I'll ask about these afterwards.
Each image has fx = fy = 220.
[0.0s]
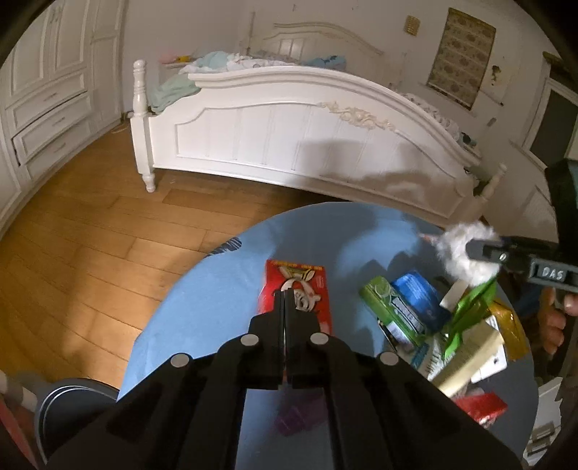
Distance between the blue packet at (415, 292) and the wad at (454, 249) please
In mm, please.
About 59 mm apart.

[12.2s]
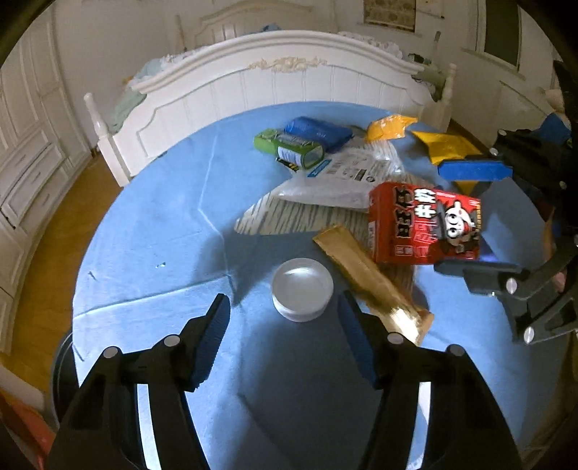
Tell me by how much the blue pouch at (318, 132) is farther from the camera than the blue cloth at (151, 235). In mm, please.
The blue pouch at (318, 132) is 53 mm farther back.

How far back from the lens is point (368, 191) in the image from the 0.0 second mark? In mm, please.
It's roughly 1005 mm from the lens.

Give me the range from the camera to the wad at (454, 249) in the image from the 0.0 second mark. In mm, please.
That's 156 mm.

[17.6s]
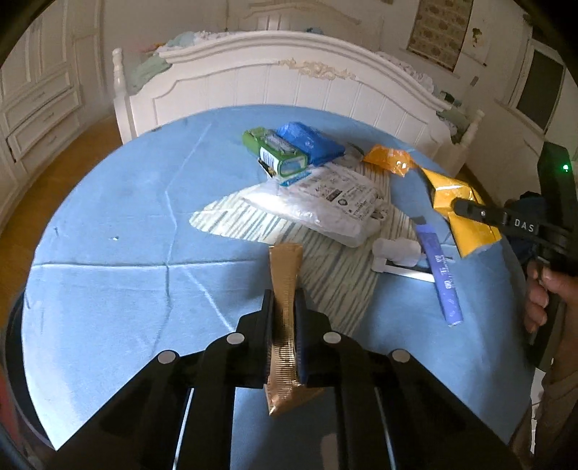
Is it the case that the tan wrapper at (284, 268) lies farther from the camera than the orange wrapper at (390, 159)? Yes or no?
No.

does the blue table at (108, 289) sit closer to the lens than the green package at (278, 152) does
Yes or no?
Yes.

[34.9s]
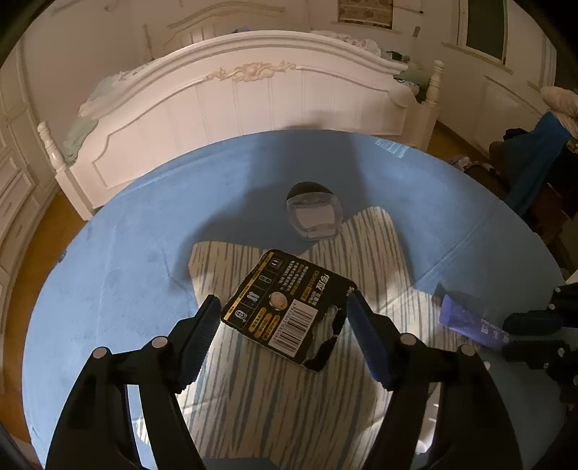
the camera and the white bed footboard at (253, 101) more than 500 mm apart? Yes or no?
Yes.

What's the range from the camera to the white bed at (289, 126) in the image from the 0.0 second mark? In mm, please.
Somewhere near 799 mm.

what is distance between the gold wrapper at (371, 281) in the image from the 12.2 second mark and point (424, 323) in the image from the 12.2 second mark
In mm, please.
My estimate is 46 mm.

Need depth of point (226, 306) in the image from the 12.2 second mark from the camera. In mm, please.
Roughly 112 mm from the viewpoint.

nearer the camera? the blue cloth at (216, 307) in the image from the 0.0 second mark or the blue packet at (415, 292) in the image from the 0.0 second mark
Looks like the blue cloth.

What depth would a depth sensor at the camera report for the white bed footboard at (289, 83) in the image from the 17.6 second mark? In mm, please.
767 mm, roughly.

